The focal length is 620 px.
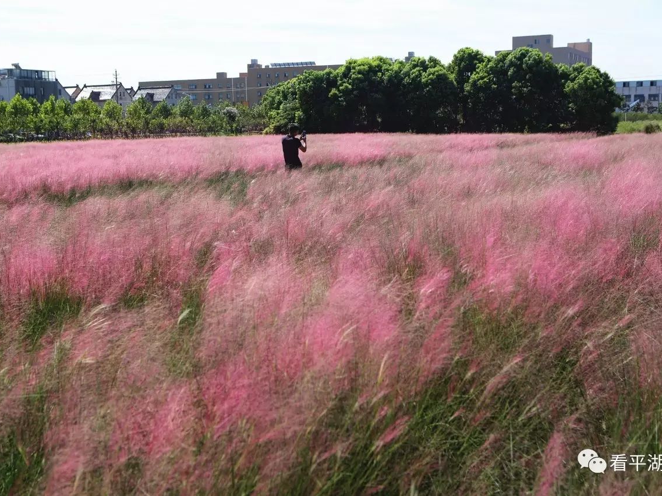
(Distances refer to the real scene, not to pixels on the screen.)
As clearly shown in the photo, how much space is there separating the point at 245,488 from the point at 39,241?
130 inches

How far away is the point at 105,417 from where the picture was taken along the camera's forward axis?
2219 mm

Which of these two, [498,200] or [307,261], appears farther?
[498,200]

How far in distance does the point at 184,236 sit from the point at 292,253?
943 millimetres

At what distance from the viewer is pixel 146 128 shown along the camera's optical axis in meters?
62.4

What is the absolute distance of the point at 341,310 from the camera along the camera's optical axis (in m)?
2.72

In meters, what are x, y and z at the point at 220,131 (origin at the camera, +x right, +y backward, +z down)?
(-11.19, -62.52, -11.89)

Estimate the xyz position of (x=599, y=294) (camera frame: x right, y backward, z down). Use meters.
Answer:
(1.63, -3.78, 0.28)

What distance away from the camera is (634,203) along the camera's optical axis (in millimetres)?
5933

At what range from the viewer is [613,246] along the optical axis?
451cm

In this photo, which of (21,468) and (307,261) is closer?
(21,468)

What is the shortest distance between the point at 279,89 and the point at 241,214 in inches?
2040

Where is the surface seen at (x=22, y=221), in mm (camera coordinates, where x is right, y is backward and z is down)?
(-2893, -5738, -246)

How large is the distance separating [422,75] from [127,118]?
113 ft

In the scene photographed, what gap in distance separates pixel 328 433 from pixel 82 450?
820mm

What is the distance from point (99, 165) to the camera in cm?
1293

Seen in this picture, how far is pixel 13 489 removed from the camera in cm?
208

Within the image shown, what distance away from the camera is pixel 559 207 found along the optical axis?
5.74 m

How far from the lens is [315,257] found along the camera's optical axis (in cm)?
458

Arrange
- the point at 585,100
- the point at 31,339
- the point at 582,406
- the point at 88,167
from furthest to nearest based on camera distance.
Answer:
the point at 585,100 → the point at 88,167 → the point at 31,339 → the point at 582,406

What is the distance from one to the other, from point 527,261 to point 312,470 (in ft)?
7.34

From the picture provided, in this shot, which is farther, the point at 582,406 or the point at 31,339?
the point at 31,339

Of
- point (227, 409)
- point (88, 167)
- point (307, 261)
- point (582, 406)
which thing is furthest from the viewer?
point (88, 167)
